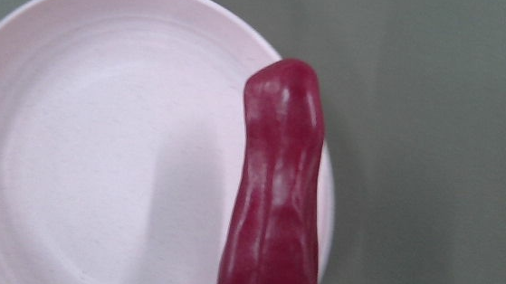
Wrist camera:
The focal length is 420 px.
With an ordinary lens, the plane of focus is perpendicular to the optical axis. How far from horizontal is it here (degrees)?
5
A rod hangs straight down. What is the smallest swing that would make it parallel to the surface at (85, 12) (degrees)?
50
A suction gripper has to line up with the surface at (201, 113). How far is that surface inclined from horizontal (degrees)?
2
